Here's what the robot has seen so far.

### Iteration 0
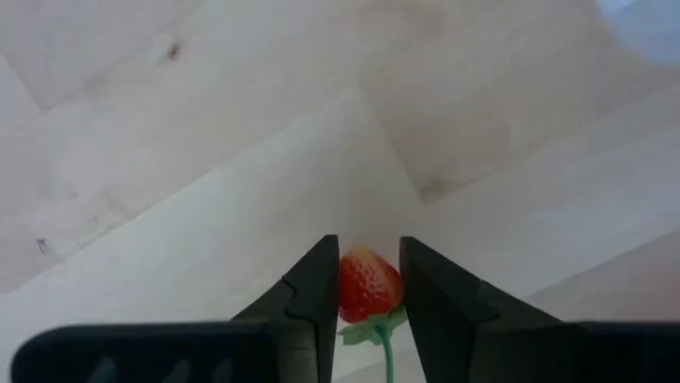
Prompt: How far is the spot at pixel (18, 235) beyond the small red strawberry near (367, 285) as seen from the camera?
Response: Around 36mm deeper.


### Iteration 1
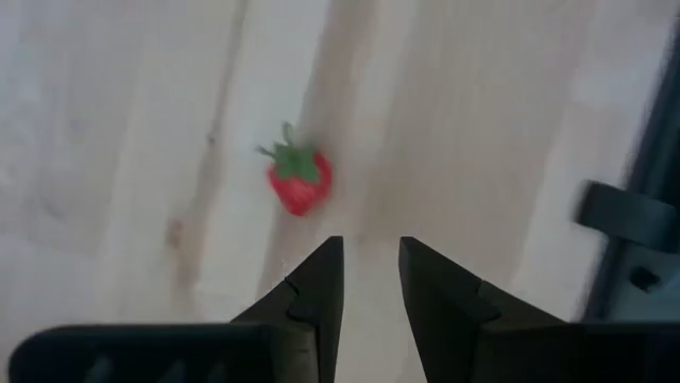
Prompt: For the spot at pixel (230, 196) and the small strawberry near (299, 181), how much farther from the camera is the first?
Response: Close to 29mm.

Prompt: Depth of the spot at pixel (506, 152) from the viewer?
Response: Looks like 193mm.

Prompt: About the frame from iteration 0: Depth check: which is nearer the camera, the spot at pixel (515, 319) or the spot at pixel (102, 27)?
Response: It's the spot at pixel (515, 319).

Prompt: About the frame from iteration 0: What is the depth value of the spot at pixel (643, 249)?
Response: Roughly 116mm.

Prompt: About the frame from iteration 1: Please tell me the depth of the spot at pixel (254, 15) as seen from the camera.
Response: It's 188mm away.

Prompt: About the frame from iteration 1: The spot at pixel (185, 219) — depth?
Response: Close to 198mm.

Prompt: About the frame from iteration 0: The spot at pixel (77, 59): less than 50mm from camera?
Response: No.

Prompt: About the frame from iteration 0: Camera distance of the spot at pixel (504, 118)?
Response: It's 110mm away.

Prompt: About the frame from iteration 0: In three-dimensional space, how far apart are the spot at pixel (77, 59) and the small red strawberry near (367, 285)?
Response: 123mm

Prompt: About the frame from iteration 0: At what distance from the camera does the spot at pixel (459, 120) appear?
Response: Roughly 112mm from the viewpoint.

